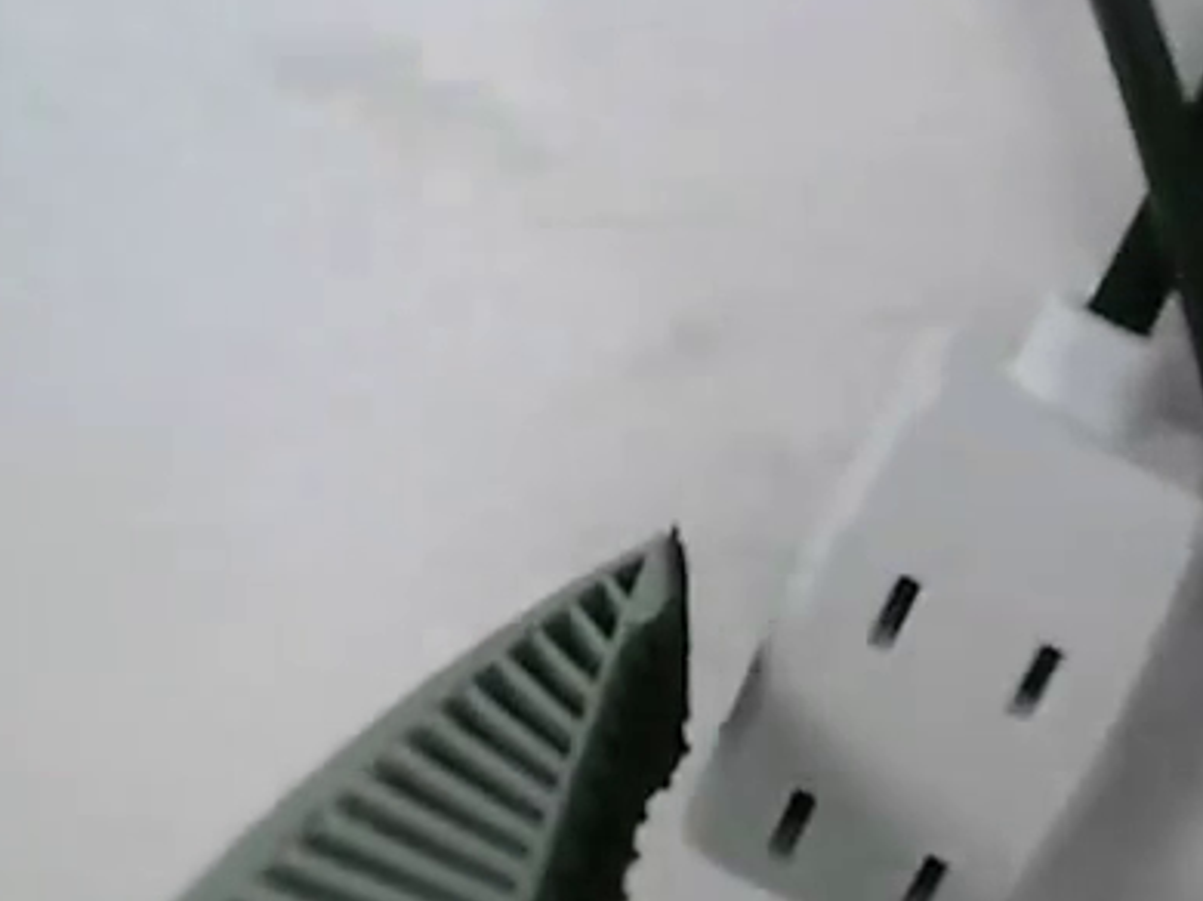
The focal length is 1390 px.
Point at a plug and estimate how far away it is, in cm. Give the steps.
Location: (914, 735)
Endpoints: (813, 544), (1124, 700)
Apparent span = √((1124 - 813)² + (700 - 544)²) = 348 px
Real span ≈ 2.6 cm
Distance = focal length · real span / apparent span = 1390 · 2.6 / 348 = 10.4 cm
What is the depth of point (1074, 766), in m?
0.11
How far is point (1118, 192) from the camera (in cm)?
11.9
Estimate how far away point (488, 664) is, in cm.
10.5
